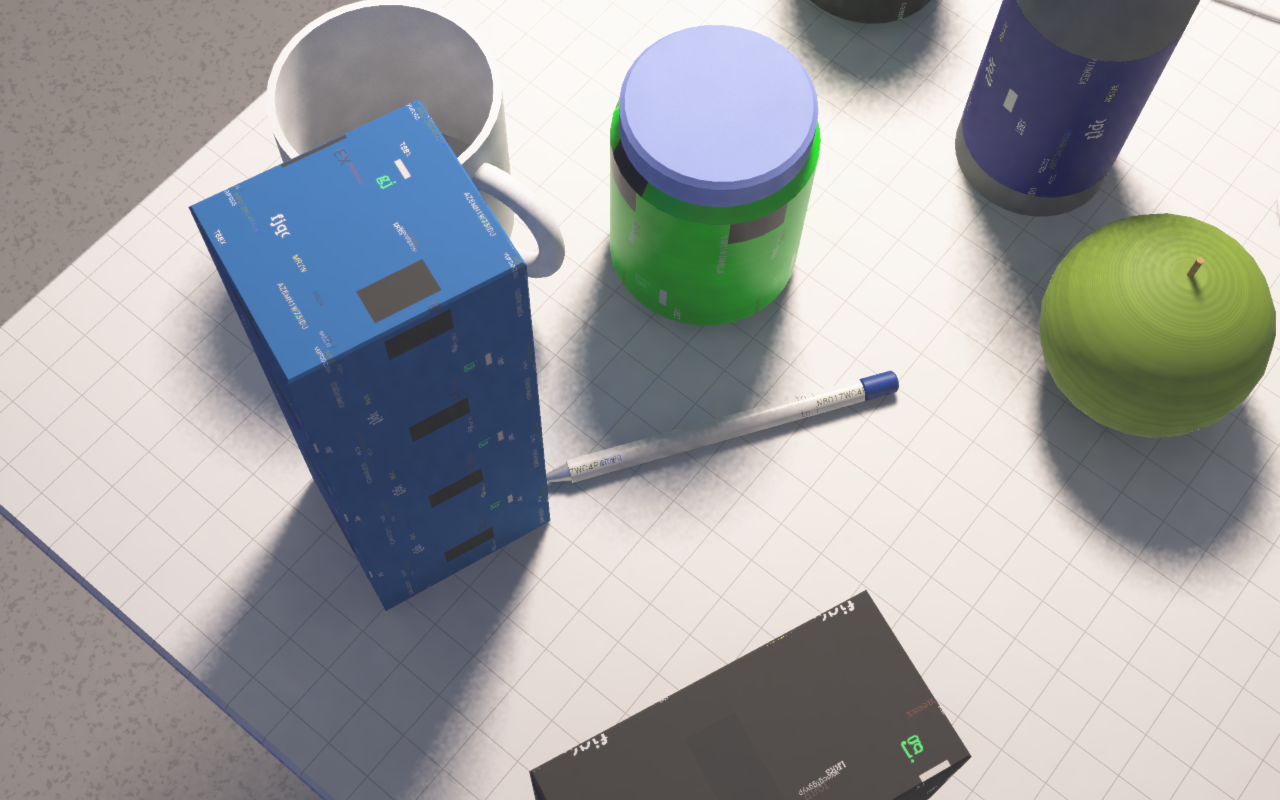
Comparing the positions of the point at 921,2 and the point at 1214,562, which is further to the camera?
the point at 921,2

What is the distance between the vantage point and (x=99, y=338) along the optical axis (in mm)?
615

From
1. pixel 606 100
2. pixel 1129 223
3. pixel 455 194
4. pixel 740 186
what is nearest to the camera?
pixel 455 194

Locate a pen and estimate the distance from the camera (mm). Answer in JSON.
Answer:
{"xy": [725, 428], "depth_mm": 594}

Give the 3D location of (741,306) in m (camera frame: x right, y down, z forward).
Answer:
(0.040, -0.037, 0.607)

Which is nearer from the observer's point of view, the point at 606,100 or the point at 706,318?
the point at 706,318

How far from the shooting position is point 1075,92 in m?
0.571

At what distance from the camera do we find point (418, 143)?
0.424 meters

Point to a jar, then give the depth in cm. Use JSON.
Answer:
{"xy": [711, 173], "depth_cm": 53.2}

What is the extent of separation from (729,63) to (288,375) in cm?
22.9

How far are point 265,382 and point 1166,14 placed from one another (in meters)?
0.360

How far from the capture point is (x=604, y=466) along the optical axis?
0.588 m

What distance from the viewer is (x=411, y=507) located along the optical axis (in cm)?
50.2

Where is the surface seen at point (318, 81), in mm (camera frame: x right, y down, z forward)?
(-124, -123, 599)

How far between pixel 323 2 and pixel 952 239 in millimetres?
1253

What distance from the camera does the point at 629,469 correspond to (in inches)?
23.45

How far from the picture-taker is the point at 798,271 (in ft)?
2.080

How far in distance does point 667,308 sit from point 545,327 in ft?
0.166

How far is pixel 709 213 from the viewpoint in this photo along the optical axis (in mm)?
545
